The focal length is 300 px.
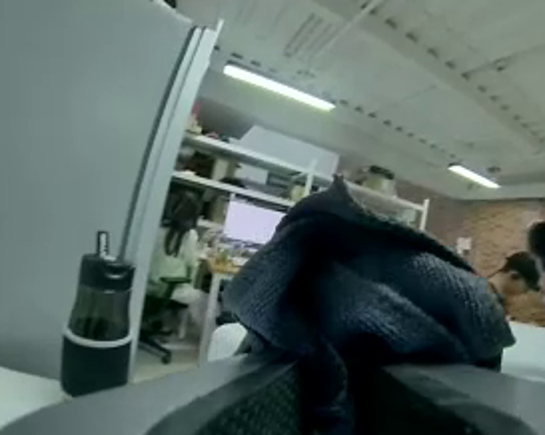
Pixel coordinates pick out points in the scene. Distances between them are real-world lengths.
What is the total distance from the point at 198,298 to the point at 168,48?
2.023 meters

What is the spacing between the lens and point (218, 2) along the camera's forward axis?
242.1cm

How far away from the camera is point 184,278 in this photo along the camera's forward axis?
87.60 inches

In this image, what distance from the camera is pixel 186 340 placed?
2.535 metres

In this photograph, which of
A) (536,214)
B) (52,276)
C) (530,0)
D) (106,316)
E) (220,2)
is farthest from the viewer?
(536,214)

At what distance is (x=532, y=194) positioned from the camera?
366.9cm

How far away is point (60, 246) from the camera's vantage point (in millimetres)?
520

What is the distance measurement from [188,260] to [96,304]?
1979mm

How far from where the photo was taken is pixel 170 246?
7.143 ft

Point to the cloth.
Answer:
[366, 288]

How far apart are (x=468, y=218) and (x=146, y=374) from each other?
5314 millimetres

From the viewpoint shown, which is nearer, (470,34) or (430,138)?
(470,34)

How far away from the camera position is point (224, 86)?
11.822ft

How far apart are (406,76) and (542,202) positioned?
10.483ft

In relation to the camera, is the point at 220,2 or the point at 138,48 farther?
the point at 220,2

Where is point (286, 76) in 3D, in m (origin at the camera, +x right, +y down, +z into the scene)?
(0.134, -1.732, 3.508)

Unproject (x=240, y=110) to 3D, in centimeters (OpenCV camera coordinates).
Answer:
(-42.3, -132.8, 367.9)

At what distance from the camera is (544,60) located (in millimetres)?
1687
